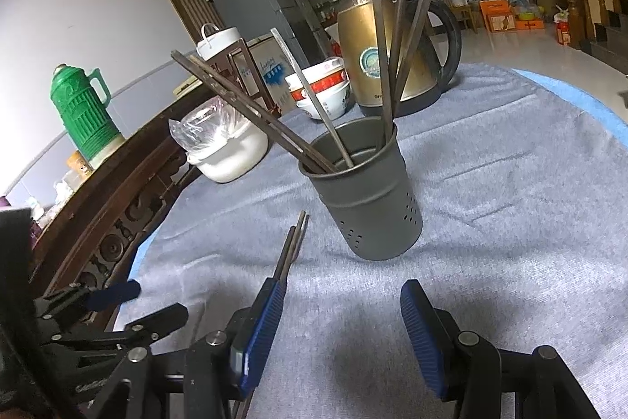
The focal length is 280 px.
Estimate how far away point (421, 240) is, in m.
0.233
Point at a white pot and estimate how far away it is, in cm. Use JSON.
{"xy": [242, 153], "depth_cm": 48.6}
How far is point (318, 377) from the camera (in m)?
0.177
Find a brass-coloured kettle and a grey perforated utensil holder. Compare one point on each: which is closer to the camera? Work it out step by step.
Brass-coloured kettle: pixel (429, 79), depth ≈ 39.3 cm
Grey perforated utensil holder: pixel (371, 202), depth ≈ 19.6 cm
Depths: 19.6 < 39.3
Closer: grey perforated utensil holder
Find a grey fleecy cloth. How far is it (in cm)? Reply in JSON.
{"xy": [551, 239], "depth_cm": 17.2}
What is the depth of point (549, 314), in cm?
13.6
